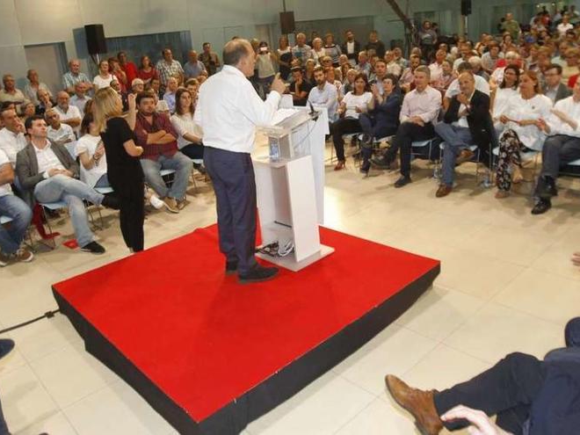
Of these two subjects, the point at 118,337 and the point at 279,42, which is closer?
the point at 118,337

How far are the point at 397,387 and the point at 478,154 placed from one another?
11.9ft

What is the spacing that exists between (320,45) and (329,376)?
9.73m

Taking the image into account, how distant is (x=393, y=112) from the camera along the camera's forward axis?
248 inches

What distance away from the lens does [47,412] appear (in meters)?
2.80

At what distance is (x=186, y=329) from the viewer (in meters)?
3.02

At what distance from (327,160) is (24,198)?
3.81 metres

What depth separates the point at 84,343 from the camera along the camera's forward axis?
11.1 feet

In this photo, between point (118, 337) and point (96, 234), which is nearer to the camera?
point (118, 337)

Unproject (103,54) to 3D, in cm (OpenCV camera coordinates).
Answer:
(-378, -331, 1067)

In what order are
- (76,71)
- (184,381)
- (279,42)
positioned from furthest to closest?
1. (279,42)
2. (76,71)
3. (184,381)

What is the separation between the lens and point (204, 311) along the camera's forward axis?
3.20m

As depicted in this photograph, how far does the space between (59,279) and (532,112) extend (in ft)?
15.0

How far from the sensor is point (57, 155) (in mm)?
5145

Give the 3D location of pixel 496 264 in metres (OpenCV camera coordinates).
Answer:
(1.53, 0.35, 3.87)

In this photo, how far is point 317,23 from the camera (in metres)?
14.5

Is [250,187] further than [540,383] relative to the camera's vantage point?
Yes

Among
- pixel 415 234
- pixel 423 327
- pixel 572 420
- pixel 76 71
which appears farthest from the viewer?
pixel 76 71

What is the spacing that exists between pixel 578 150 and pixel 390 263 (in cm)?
235

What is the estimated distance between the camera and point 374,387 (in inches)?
107

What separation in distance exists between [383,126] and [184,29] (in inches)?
282

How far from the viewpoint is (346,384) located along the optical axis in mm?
2765

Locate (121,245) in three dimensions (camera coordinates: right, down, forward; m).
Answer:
(-1.60, 0.27, 5.00)
